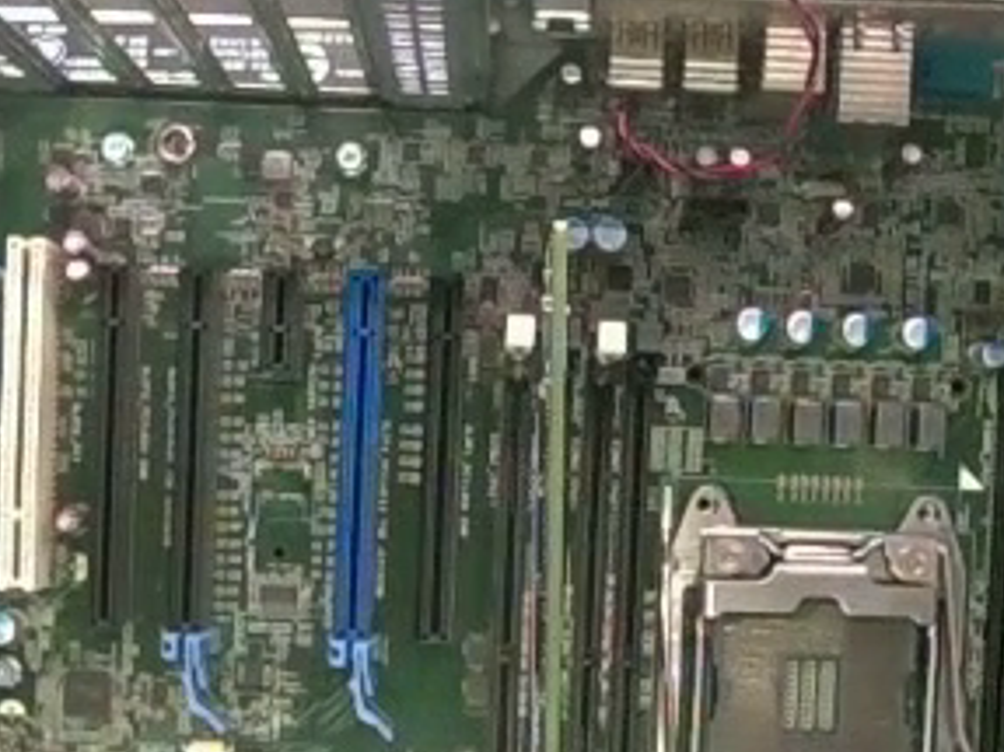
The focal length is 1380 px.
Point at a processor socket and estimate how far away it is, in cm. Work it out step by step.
Location: (813, 743)
Edges: (663, 687), (960, 697)
Size in the image = sqrt((960 - 663)^2 + (697 - 687)^2) = 297 px
Real size: about 7.6 cm
Depth = focal length * real size / size in the image = 1380 * 7.6 / 297 = 35.3 cm
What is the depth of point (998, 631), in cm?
34.9
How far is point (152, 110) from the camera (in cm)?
34.5
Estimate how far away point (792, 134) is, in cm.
34.5
